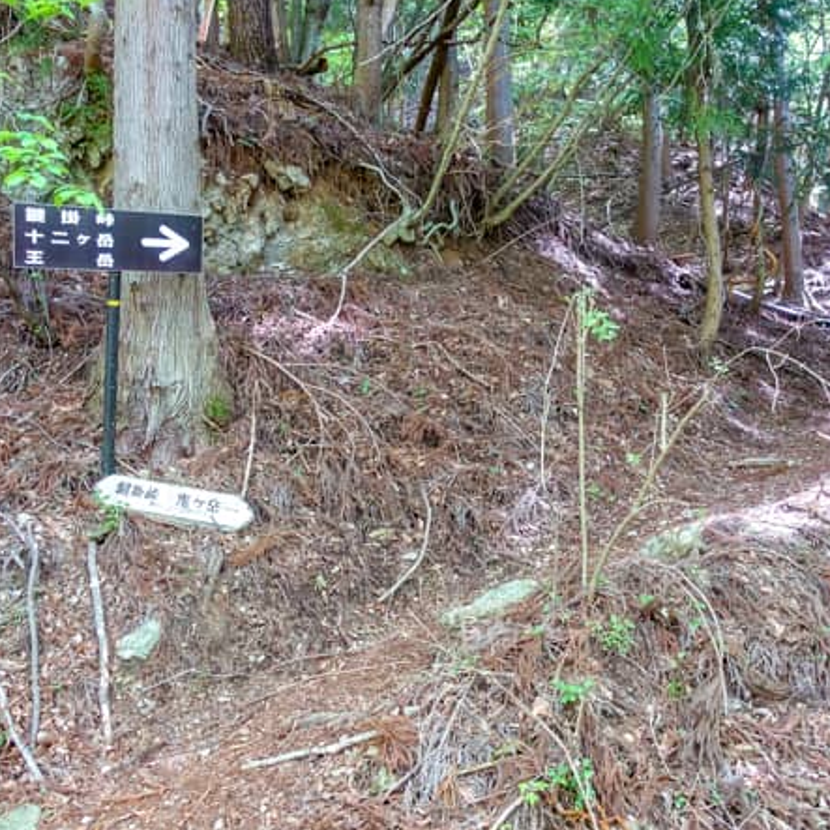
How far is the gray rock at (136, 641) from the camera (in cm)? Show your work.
Edges: (116, 656), (161, 623)
Actual span ≈ 26.6 cm
Span in the image = √((161 - 116)² + (656 - 623)²) = 56 px
Focal length ≈ 760 px
Depth = focal length × actual span / span in the image = 760 × 26.6 / 56 = 361.0 cm
